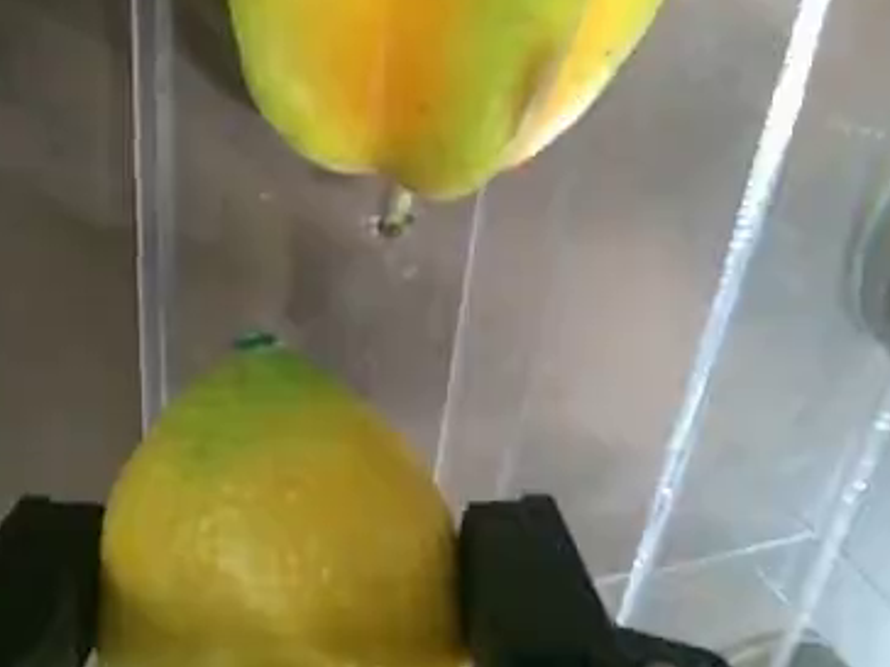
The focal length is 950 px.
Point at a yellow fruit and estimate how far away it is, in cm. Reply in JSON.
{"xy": [279, 638], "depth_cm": 11.6}
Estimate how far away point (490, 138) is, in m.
0.129
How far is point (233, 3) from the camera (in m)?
0.130
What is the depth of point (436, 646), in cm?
12.3
